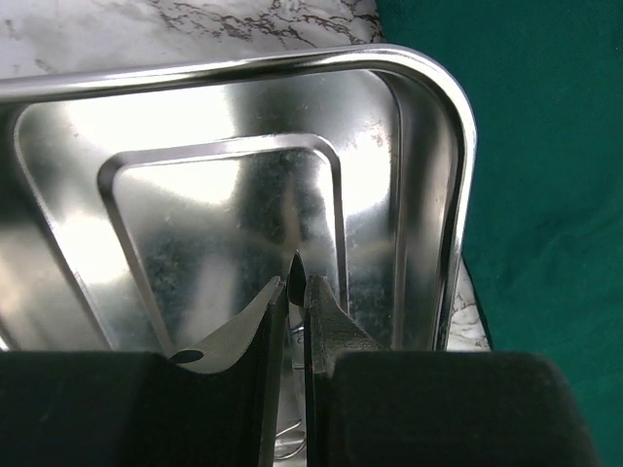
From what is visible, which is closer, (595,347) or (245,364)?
(245,364)

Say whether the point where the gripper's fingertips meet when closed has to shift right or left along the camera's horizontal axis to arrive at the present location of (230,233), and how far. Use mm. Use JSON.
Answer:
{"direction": "left", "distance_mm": 29}

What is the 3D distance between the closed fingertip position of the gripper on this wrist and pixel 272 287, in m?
0.021

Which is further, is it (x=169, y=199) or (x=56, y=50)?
(x=169, y=199)

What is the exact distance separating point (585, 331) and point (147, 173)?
0.773ft

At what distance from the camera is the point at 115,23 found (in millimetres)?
119

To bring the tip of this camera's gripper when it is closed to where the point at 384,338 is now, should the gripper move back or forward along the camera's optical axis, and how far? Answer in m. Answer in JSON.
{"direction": "forward", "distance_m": 0.052}

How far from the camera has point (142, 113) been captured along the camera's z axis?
0.440 ft

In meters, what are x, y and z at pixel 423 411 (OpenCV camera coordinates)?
(0.009, 0.014, 0.030)

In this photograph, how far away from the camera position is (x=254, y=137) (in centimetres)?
14.2

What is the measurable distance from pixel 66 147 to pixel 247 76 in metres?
0.089

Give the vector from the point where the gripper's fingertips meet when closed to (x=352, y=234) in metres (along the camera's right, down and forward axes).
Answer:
(0.024, -0.020, 0.018)

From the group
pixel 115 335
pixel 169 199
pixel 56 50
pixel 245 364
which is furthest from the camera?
pixel 115 335

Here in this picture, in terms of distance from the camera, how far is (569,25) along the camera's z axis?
0.126m

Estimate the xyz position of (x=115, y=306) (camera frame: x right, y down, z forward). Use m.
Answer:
(-0.093, 0.032, 0.177)

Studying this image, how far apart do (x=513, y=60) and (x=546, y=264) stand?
0.097m

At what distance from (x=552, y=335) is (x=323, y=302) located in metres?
0.163

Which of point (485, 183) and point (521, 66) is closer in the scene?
point (521, 66)

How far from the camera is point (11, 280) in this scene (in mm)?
164

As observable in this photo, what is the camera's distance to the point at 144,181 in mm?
148

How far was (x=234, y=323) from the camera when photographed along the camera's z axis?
0.314 ft

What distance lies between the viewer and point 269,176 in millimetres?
150

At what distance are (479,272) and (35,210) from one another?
19.1cm

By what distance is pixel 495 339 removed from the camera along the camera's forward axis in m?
0.204

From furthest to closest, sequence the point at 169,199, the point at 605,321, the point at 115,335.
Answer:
the point at 605,321 > the point at 115,335 > the point at 169,199

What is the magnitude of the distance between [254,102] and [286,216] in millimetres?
47

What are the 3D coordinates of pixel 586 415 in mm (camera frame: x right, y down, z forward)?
(22, 14, 30)
